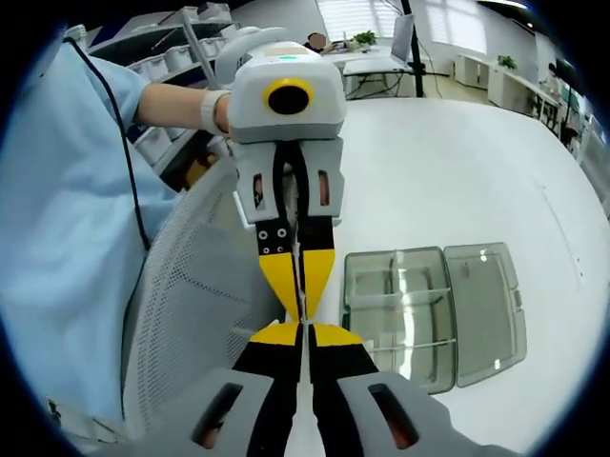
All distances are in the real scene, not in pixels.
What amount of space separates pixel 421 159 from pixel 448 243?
198mm

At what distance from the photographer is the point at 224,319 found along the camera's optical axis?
0.766ft

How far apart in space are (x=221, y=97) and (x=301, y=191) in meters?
0.170

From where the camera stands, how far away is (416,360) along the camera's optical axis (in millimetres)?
168

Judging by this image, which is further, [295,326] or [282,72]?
[295,326]

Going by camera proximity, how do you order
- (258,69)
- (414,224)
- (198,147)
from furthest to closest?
(198,147), (414,224), (258,69)

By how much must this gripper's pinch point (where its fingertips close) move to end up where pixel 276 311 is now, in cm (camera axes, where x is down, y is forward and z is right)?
(5.6, 15.9, -4.7)

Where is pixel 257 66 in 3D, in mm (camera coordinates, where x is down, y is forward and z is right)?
(-85, 74, -24)

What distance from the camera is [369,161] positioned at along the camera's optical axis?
375 millimetres

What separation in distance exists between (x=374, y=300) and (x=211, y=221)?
0.219 m

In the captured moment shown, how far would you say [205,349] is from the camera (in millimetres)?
202

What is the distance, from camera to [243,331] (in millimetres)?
246

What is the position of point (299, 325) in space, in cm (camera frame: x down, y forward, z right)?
(5.0, 10.3, -0.3)

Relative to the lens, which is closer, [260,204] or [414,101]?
[260,204]

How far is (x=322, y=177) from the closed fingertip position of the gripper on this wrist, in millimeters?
101

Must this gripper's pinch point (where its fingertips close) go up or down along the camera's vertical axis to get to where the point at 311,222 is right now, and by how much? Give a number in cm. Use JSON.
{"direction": "up", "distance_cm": 6.9}

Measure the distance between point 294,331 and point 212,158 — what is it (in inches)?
83.79

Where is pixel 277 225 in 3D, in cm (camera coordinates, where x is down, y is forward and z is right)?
(-0.5, 12.4, -1.7)

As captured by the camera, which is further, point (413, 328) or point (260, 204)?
point (413, 328)

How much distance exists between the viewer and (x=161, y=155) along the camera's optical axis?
1.152m

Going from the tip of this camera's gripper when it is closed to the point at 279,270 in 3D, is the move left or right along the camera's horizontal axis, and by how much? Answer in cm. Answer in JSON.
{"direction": "left", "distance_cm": 2.0}

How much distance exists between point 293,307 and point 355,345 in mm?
51

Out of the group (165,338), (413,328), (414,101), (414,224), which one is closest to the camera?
(165,338)

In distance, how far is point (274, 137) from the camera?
12.7cm

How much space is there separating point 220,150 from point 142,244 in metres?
1.957

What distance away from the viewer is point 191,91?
20.2cm

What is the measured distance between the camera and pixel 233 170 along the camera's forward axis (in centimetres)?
25.6
